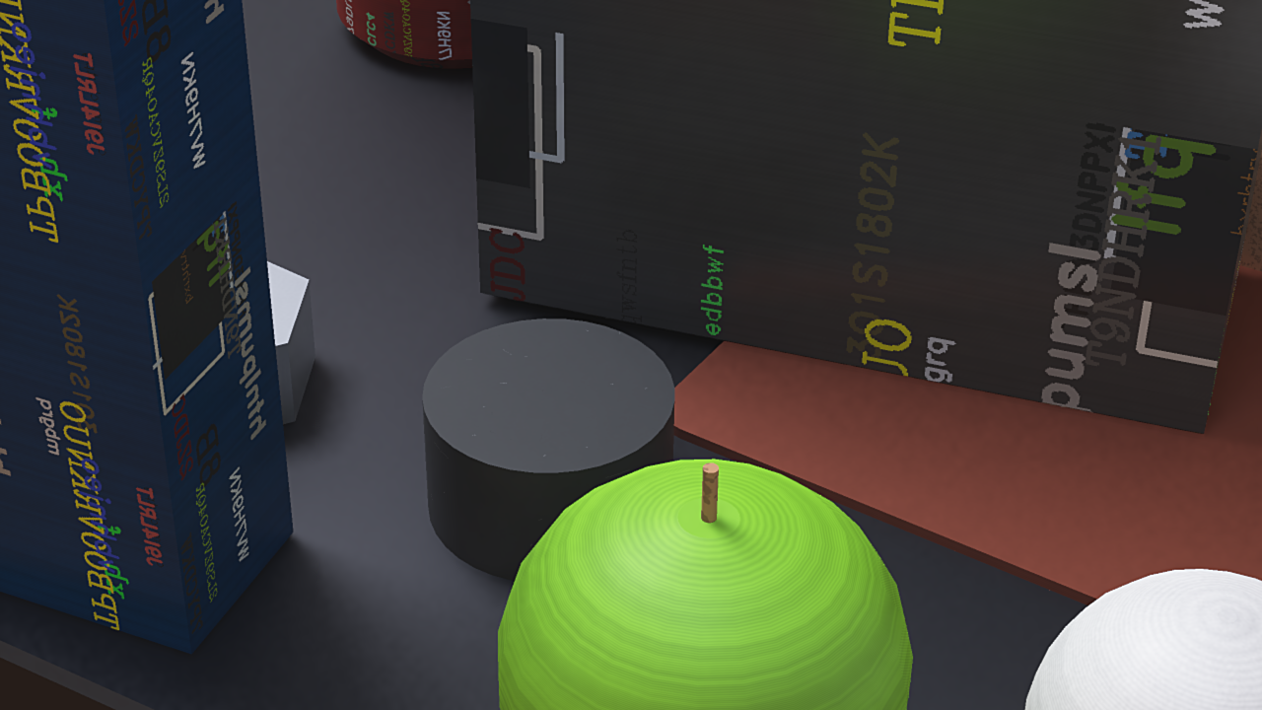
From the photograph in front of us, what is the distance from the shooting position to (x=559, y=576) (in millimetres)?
388

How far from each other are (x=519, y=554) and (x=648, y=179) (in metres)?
0.089

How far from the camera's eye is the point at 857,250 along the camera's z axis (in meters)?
0.502

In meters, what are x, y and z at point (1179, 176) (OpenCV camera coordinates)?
(0.105, -0.034, 0.469)

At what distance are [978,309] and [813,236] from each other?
3.7cm

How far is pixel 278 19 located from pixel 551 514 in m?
0.232

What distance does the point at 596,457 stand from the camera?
0.456 meters

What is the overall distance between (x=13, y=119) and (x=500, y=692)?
0.396 feet

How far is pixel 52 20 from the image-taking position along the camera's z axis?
0.377m

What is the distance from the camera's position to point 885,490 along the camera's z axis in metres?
0.488

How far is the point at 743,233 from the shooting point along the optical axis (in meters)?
0.508

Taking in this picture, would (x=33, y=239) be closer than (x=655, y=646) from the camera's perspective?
No

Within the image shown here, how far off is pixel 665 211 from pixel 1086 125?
0.091 metres

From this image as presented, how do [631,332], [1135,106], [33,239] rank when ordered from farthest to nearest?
[631,332], [1135,106], [33,239]

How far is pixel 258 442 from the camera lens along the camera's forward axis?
17.92 inches

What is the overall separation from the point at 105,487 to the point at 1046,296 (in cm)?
18.9

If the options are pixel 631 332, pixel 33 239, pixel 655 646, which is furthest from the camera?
pixel 631 332

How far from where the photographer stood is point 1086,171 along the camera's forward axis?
18.70 inches

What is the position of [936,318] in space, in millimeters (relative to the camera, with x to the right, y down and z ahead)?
(63, -8, 506)

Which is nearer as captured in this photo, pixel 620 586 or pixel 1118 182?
pixel 620 586

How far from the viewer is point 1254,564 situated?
1.546 feet

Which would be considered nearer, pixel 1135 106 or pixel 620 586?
pixel 620 586

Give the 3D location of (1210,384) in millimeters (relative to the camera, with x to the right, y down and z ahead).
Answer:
(116, 6, 494)
